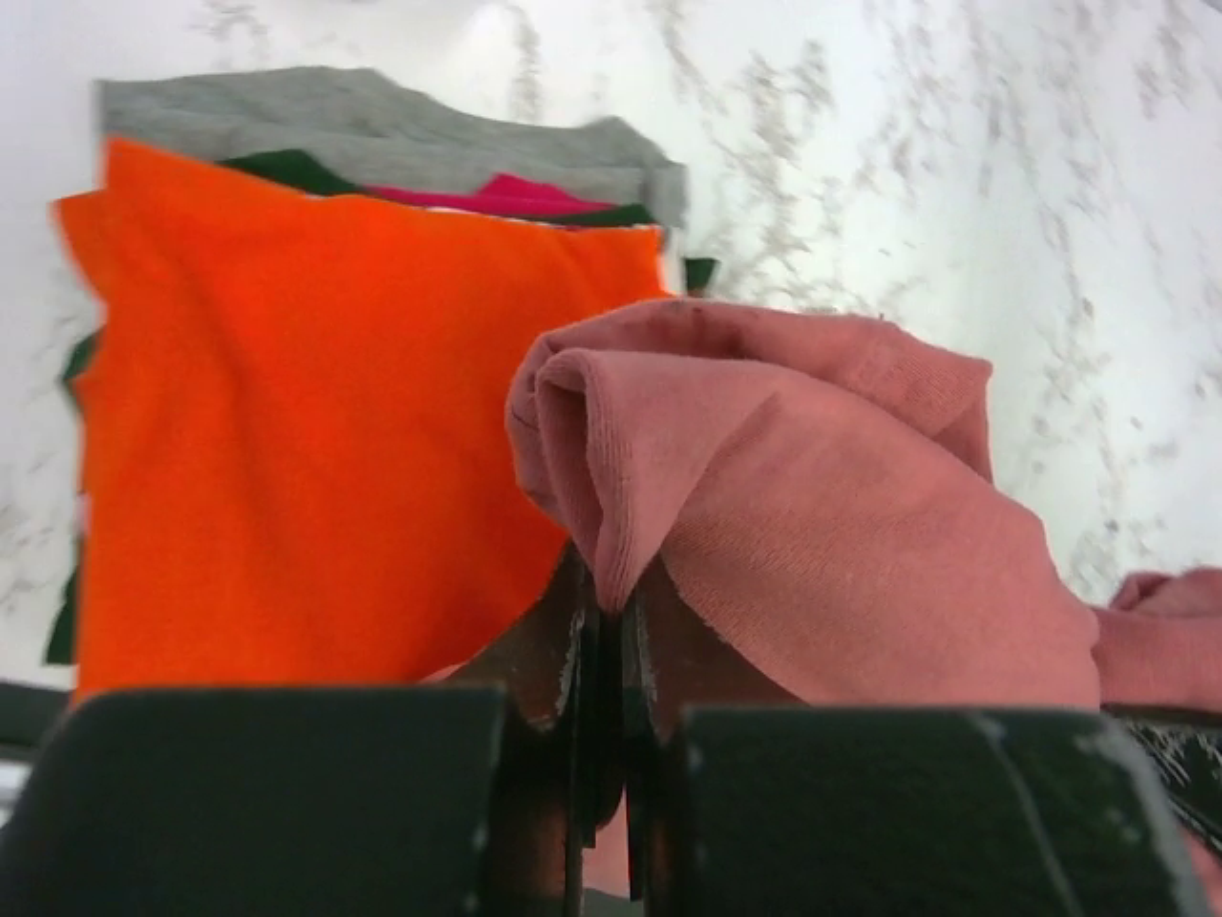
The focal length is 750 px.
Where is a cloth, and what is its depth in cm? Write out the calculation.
Location: (379, 132)
Opposite edges: (98, 84), (685, 176)
Span in pixels = √((685 − 98)² + (176 − 84)²) = 594 px
Actual span ≈ 29.0 cm
Depth = focal length × actual span / span in pixels = 750 × 29.0 / 594 = 36.6 cm
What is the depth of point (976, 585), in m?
0.15
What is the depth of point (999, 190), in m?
0.54
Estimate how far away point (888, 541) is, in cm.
14.1
